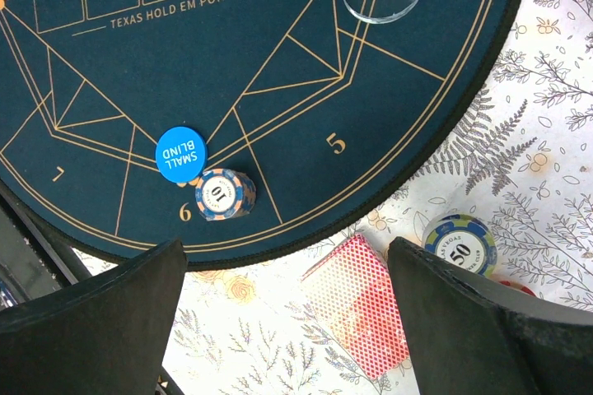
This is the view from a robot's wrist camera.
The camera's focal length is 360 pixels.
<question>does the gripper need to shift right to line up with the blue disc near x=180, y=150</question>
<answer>No</answer>
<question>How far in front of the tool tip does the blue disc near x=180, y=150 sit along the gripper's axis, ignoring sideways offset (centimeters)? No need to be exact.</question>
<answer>16 cm</answer>
